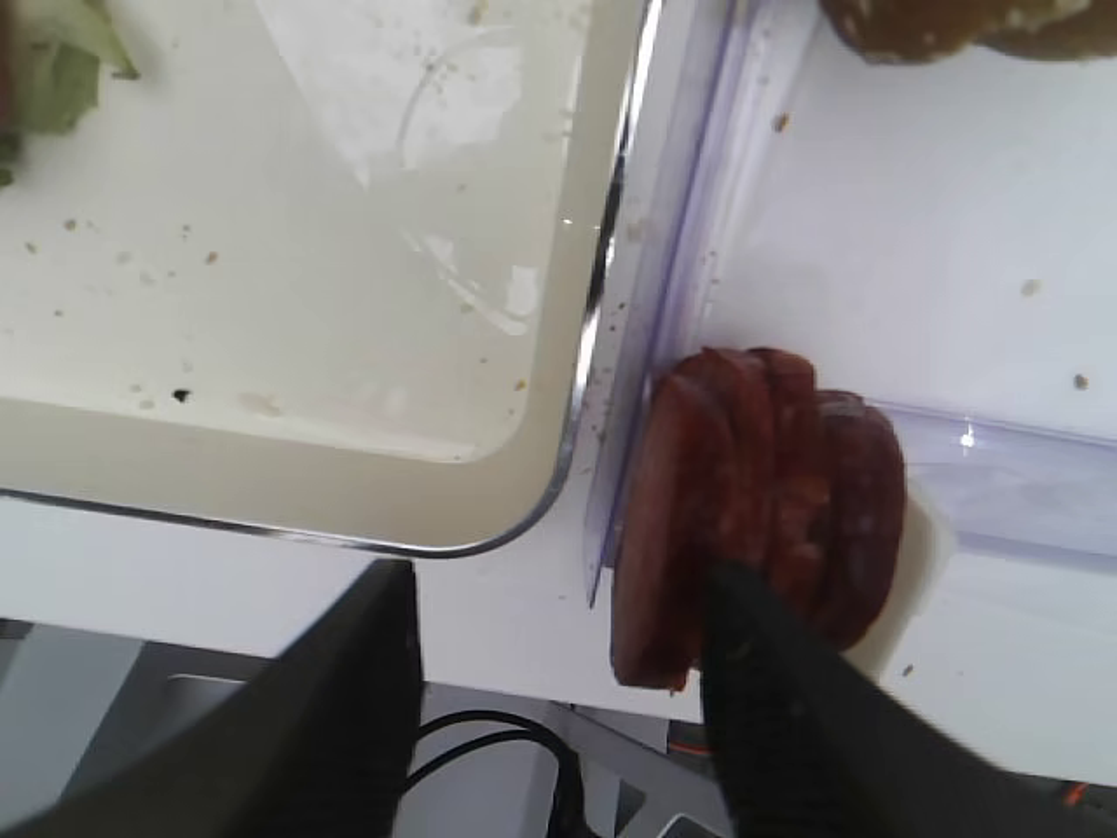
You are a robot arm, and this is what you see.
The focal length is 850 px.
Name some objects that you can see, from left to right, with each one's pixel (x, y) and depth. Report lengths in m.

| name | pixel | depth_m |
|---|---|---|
| brown food piece | [7, 116] | 0.161 |
| green lettuce piece | [60, 46] | 0.156 |
| brown food piece | [737, 381] | 0.152 |
| brown food piece | [800, 487] | 0.143 |
| brown food piece | [864, 456] | 0.147 |
| clear plastic container | [938, 241] | 0.183 |
| brown food piece | [1093, 32] | 0.110 |

